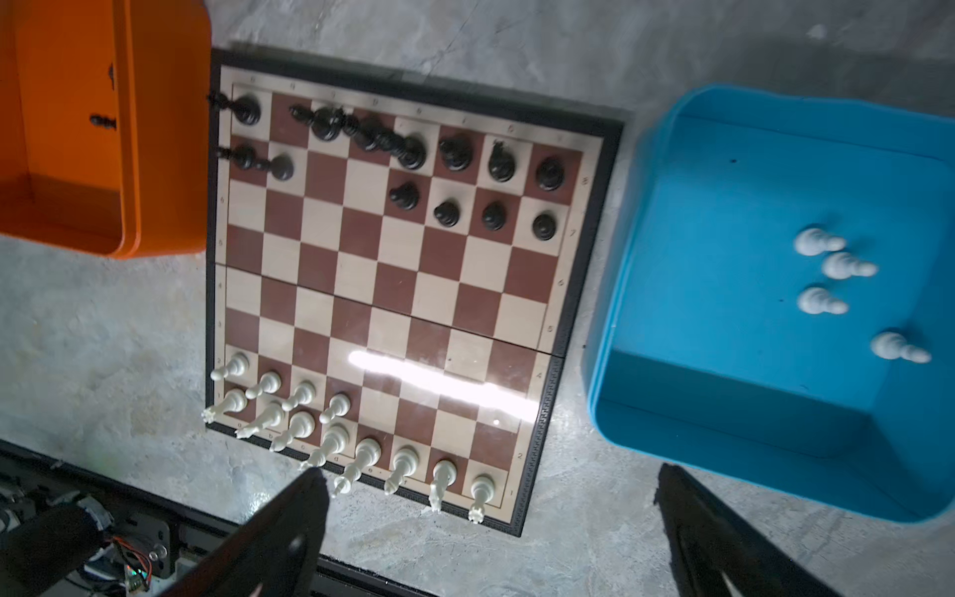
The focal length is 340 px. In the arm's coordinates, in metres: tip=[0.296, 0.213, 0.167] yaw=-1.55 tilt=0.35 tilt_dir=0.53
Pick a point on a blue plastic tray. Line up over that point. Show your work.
Blue plastic tray: pixel (723, 412)
Going straight down, the gripper lands at: (523, 337)
Gap right in the image ≈ 0.138 m
Gap up in the image ≈ -0.049 m
Image right, in the arm's axes = (cos(yaw), sin(yaw)) = (cos(-1.55), sin(-1.55)) = (0.021, -1.000)
Image up, in the arm's axes = (-sin(yaw), cos(yaw)) = (1.000, 0.021)
Move = gap right * image right + gap up * image up = 0.138 * (0.021, -1.000) + (-0.049) * (1.000, 0.021) = (-0.046, -0.139) m
Goal = tip + move = (0.296, 0.213) + (-0.046, -0.139) = (0.250, 0.074) m
Distance to move = sqrt((-0.046)^2 + (-0.139)^2) = 0.146 m
Lined up before moving (within 0.02 m)? 0.146 >= 0.02, so no
